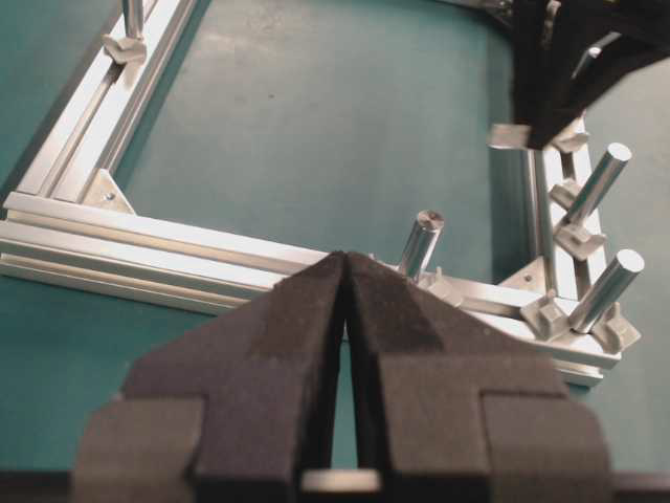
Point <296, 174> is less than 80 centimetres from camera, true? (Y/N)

Y

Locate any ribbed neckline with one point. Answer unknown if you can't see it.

unknown

